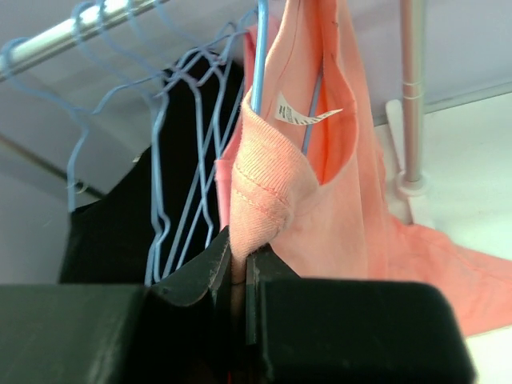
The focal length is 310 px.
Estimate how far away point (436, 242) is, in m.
0.495
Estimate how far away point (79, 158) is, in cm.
58.9
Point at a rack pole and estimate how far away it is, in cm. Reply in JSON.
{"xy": [413, 127], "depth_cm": 39.9}
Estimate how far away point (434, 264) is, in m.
0.489
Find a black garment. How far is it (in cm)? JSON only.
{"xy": [110, 234], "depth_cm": 40.6}
